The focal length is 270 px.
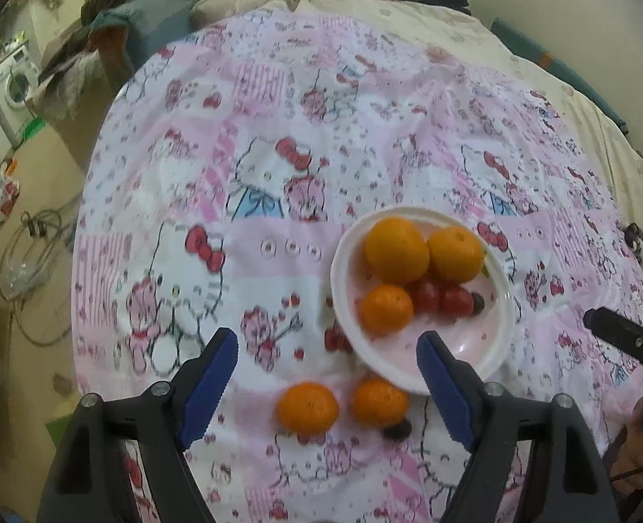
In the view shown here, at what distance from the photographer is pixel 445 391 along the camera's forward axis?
7.9 centimetres

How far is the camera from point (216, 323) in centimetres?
20.5

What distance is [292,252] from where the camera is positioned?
0.246 metres

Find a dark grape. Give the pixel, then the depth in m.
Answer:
(478, 302), 0.245 m

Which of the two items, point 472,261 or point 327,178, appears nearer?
point 472,261

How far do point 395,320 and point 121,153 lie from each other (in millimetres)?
364

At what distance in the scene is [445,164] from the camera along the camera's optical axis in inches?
13.58

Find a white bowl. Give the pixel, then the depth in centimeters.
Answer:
(497, 331), 22.9 centimeters

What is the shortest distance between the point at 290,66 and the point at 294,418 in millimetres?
507

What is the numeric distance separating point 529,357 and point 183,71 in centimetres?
58.1

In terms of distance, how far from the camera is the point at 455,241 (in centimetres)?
23.6

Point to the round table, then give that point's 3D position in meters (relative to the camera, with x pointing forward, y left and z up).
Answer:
(279, 108), at (0.358, 0.062, 0.226)

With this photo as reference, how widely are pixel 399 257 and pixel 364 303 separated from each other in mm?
50

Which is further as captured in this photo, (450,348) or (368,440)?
(450,348)

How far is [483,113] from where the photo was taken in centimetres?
38.4

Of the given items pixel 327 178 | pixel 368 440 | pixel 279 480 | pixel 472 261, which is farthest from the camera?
pixel 327 178

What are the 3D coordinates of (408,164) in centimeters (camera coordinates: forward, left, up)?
(32.4, -11.1, 12.4)

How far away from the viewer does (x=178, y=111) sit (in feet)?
0.979

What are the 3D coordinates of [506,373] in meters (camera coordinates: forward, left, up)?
(0.213, -0.186, -0.113)

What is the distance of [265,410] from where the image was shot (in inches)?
7.38

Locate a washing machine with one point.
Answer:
(14, 81)
